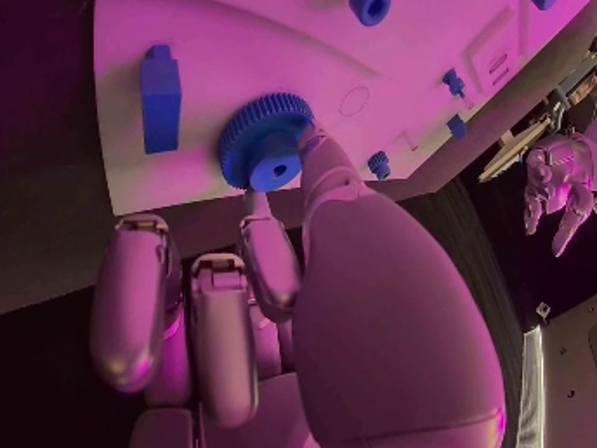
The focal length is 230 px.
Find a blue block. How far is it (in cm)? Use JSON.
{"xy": [162, 98], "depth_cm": 5.7}
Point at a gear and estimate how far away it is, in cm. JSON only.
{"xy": [268, 141], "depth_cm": 11.7}
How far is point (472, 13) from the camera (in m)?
0.115
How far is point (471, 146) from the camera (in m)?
0.465
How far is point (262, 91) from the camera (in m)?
0.109
